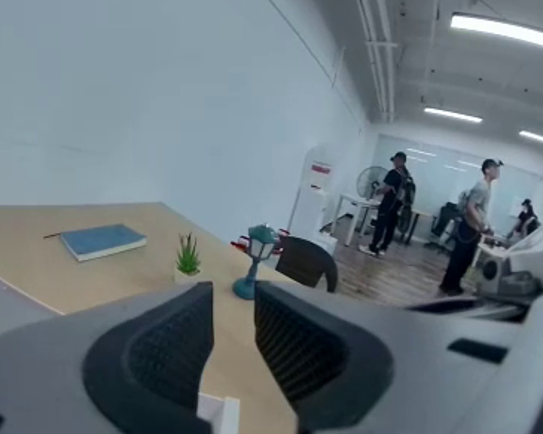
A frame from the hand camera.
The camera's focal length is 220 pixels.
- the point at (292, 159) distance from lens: 2.12m
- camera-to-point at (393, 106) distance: 4.24m
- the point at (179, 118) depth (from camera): 0.91m
